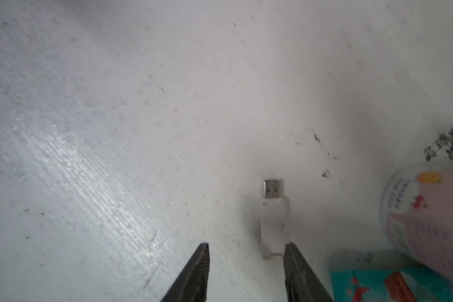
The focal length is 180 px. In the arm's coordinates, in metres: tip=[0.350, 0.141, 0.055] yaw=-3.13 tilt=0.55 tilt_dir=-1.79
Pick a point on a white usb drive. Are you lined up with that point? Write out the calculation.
White usb drive: at (274, 224)
Spot straight below the gripper: (240, 226)
Gap right in the picture ≈ 0.025 m
Gap up in the picture ≈ 0.002 m
Picture right, in the arm's axes = (cos(yaw), sin(yaw)) = (cos(-3.13), sin(-3.13)) = (-1.000, -0.012)
Picture up, in the arm's axes = (-sin(yaw), cos(yaw)) = (0.012, -1.000)
Move = gap right · picture right + gap up · picture up = 0.025 · (-1.000, -0.012) + 0.002 · (0.012, -1.000) = (-0.025, -0.002) m
New position = tip + move = (0.350, 0.141) + (-0.025, -0.002) = (0.325, 0.139) m
Distance to move = √((-0.025)² + (-0.002)²) = 0.025 m
Lined up (within 0.02 m)? 0.025 ≥ 0.02, so no
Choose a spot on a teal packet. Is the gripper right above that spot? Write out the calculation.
Teal packet: at (395, 286)
Spot straight below the gripper: (240, 226)
Gap right in the picture ≈ 0.113 m
Gap up in the picture ≈ -0.038 m
Picture right, in the arm's axes = (cos(yaw), sin(yaw)) = (cos(-3.13), sin(-3.13)) = (-1.000, -0.012)
Picture up, in the arm's axes = (-sin(yaw), cos(yaw)) = (0.012, -1.000)
Move = gap right · picture right + gap up · picture up = 0.113 · (-1.000, -0.012) + (-0.038) · (0.012, -1.000) = (-0.113, 0.037) m
New position = tip + move = (0.350, 0.141) + (-0.113, 0.037) = (0.237, 0.178) m
Distance to move = √((-0.113)² + 0.037²) = 0.119 m
Lined up (within 0.02 m)? 0.119 ≥ 0.02, so no
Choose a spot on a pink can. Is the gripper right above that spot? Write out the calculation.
Pink can: at (443, 221)
Spot straight below the gripper: (240, 226)
Gap right in the picture ≈ 0.123 m
Gap up in the picture ≈ 0.011 m
Picture right, in the arm's axes = (cos(yaw), sin(yaw)) = (cos(-3.13), sin(-3.13)) = (-1.000, -0.012)
Picture up, in the arm's axes = (-sin(yaw), cos(yaw)) = (0.012, -1.000)
Move = gap right · picture right + gap up · picture up = 0.123 · (-1.000, -0.012) + 0.011 · (0.012, -1.000) = (-0.123, -0.012) m
New position = tip + move = (0.350, 0.141) + (-0.123, -0.012) = (0.227, 0.129) m
Distance to move = √((-0.123)² + (-0.012)²) = 0.124 m
Lined up (within 0.02 m)? 0.124 ≥ 0.02, so no
